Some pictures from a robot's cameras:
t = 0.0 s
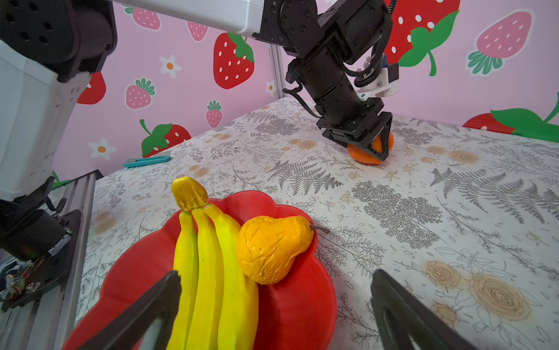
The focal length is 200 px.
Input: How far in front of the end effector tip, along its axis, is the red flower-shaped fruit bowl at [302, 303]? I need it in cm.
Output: About 5.3 centimeters along the axis.
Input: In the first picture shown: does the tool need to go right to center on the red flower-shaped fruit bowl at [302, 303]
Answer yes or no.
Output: Yes.
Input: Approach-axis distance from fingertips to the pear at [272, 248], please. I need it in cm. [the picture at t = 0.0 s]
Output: Approx. 8.0 centimeters.
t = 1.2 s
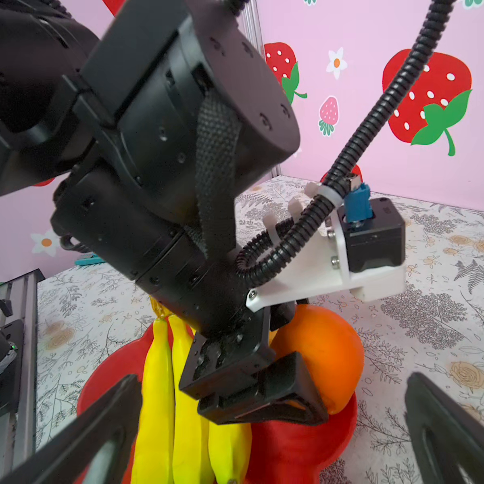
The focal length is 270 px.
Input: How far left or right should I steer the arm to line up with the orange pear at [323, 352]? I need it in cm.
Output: Roughly 3.0 centimeters right for the orange pear at [323, 352].
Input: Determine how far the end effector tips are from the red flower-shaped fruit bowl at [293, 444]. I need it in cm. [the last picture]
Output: approx 16.3 centimeters
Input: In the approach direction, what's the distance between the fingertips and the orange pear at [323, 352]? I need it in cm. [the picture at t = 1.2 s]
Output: Around 4.7 centimeters forward.
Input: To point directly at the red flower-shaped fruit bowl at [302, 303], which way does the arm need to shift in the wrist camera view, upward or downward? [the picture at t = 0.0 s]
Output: Down, in the image.
